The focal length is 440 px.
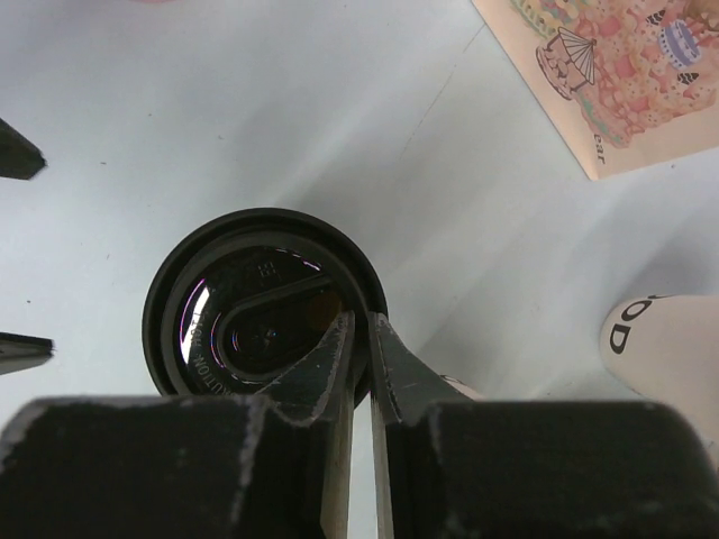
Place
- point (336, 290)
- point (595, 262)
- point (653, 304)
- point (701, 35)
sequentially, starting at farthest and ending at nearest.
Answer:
1. point (595, 262)
2. point (653, 304)
3. point (701, 35)
4. point (336, 290)

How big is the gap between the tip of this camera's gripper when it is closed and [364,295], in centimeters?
0.9

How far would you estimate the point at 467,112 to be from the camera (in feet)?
0.904

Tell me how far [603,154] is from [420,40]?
13.1 cm

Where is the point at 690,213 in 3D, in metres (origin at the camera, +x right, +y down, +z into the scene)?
(0.217, -0.039, 0.289)

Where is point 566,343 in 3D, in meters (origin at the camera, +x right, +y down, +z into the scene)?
(0.133, 0.046, 0.287)

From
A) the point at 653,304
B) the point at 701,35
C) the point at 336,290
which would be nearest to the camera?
the point at 336,290

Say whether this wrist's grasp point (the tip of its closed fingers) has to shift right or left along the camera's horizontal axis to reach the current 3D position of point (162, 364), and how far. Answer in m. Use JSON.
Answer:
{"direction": "left", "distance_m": 0.068}

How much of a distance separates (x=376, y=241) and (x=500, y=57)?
0.462 ft

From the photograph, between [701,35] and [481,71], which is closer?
[701,35]

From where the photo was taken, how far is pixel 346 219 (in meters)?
0.273

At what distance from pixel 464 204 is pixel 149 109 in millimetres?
200

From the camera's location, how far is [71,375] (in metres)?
0.265

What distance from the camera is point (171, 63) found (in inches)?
10.28

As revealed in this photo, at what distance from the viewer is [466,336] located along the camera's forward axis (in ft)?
0.924

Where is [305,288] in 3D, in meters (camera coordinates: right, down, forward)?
(-0.020, 0.005, 0.147)

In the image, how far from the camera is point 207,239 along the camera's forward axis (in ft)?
0.500

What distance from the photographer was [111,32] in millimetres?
258

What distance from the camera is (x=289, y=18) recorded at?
26.5cm

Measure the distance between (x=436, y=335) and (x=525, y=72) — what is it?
0.174m

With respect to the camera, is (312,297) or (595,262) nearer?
(312,297)

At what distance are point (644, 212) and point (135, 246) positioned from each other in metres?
0.325

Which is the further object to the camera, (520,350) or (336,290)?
(520,350)

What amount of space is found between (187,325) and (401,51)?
214mm

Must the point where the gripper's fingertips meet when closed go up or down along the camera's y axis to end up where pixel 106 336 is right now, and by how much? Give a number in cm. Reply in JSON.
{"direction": "down", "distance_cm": 2.2}

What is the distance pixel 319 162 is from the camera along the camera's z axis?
0.886 ft

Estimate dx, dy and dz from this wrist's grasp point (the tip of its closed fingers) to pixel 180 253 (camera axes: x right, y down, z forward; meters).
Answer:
(-0.063, -0.024, 0.002)
